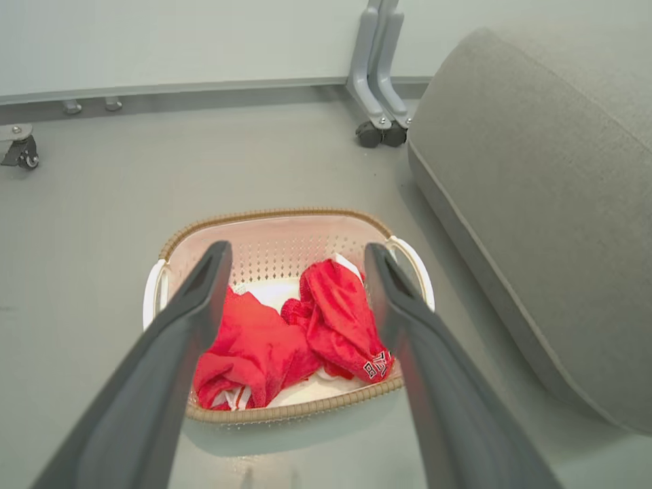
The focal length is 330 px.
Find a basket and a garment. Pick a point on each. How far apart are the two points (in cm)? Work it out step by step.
Basket: at (284, 238), depth: about 47.0 cm
Garment: at (332, 314), depth: about 40.9 cm
Gap across the image: about 11.1 cm
Depth gap = 47.0 - 40.9 = 6.1 cm
Distance = sqrt(gap across the image^2 + depth gap^2) = sqrt(11.1^2 + 6.1^2) = 12.7 cm
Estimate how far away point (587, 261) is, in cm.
34.0
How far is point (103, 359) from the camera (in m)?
0.447
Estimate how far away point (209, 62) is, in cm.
72.8
